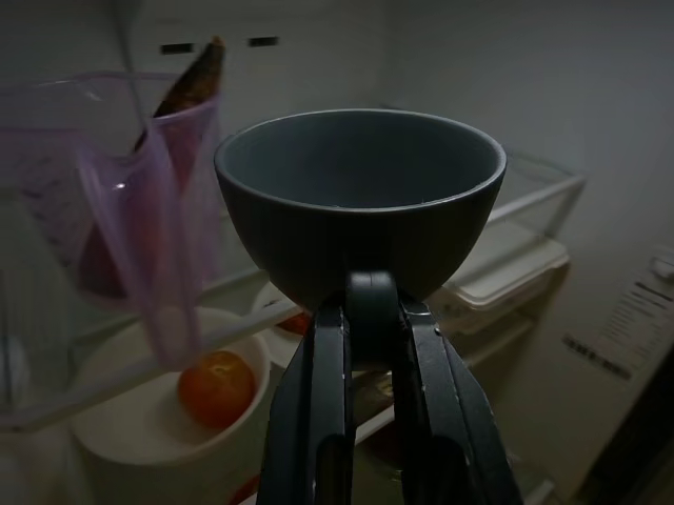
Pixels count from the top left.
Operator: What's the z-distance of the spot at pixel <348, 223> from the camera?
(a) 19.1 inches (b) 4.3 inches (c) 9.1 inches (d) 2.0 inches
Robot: b
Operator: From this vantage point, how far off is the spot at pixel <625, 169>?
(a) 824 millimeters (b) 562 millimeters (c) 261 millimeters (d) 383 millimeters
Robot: d
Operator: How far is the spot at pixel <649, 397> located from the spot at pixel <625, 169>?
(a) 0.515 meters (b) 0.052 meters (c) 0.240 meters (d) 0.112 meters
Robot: c
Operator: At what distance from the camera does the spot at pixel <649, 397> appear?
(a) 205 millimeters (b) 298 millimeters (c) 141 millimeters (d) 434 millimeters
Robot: d
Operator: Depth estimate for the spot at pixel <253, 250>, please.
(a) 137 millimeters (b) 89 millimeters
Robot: a
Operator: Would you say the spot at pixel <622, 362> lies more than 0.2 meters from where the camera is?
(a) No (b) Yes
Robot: b
